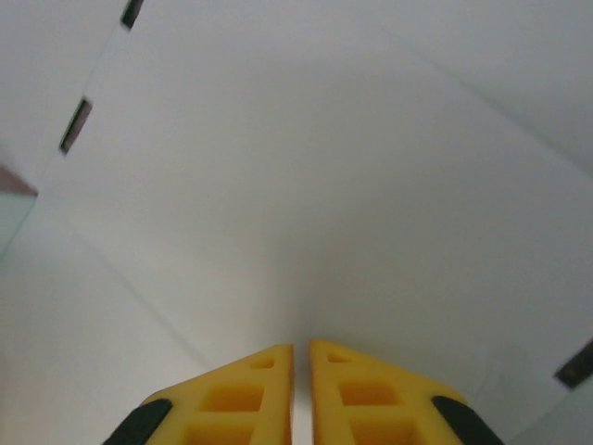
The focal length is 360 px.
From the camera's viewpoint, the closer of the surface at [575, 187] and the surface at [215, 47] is the surface at [575, 187].
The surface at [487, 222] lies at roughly 8.7 centimetres from the camera.
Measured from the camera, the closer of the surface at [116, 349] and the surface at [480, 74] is the surface at [480, 74].
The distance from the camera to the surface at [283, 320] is 10.2 centimetres.
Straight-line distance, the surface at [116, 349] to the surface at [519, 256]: 12.3 centimetres.
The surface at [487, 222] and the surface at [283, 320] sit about 5.9 centimetres from each other.
